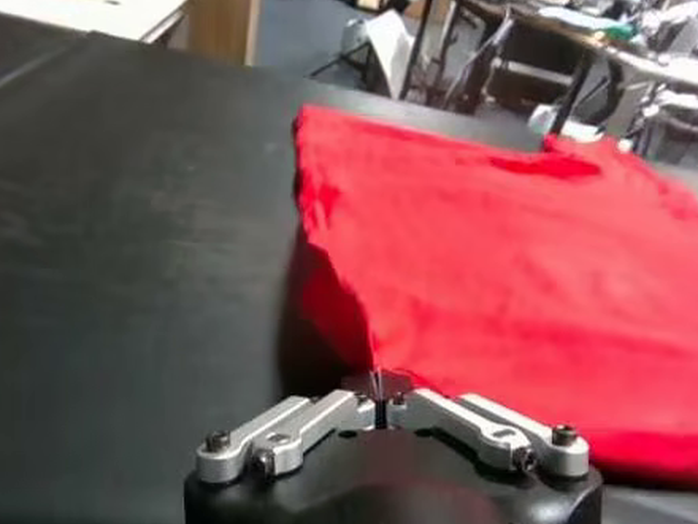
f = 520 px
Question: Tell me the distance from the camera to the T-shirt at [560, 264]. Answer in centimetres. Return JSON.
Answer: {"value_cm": 40.9}

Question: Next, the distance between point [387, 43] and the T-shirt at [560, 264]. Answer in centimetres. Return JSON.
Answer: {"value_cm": 314.8}

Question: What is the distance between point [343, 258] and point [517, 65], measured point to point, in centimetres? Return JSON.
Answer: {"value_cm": 407.6}

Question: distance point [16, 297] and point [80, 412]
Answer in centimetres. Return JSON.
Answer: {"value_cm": 8.2}

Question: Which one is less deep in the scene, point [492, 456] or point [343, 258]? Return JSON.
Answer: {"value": "point [492, 456]"}

